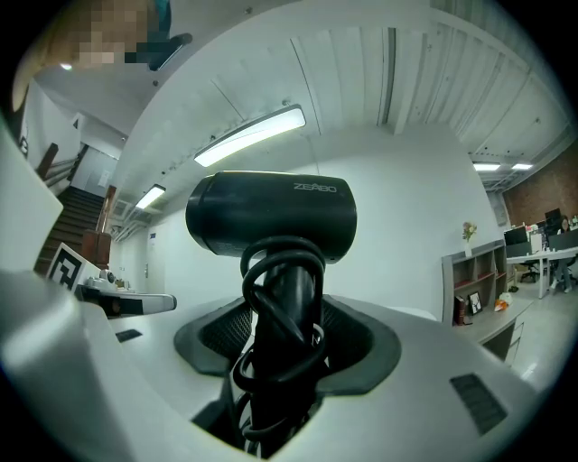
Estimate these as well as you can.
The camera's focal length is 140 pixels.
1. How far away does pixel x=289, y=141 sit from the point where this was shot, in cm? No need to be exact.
Approx. 154 cm
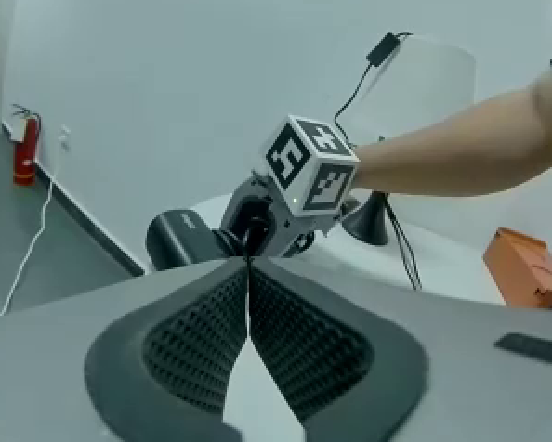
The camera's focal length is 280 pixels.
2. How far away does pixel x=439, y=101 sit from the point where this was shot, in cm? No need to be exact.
Approx. 38 cm
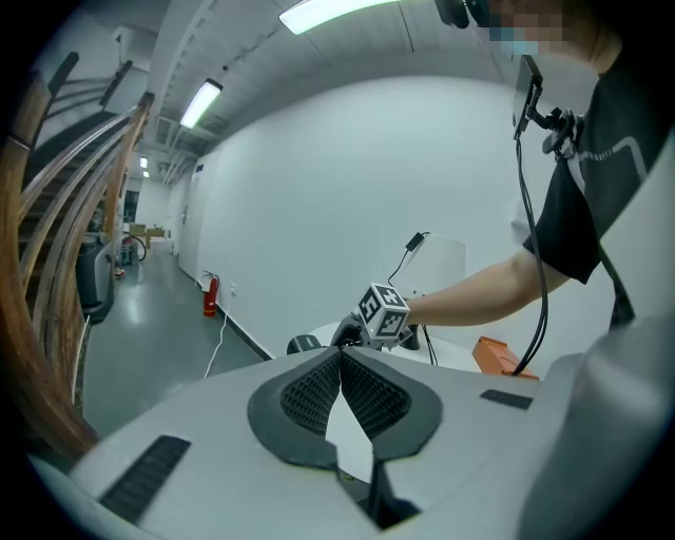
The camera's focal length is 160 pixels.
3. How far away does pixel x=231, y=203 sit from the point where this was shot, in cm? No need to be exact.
Approx. 139 cm
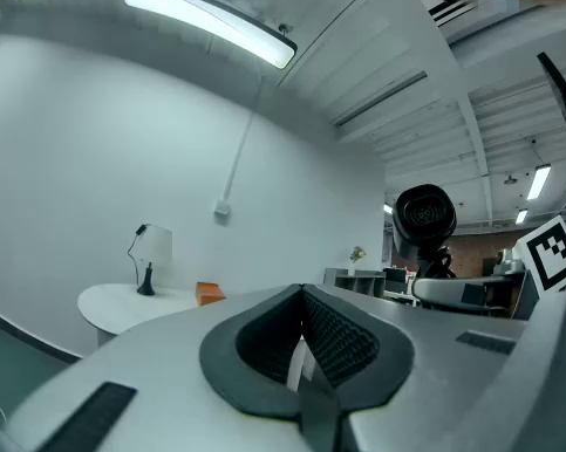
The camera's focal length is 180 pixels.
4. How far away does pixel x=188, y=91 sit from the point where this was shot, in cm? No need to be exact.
Approx. 104 cm
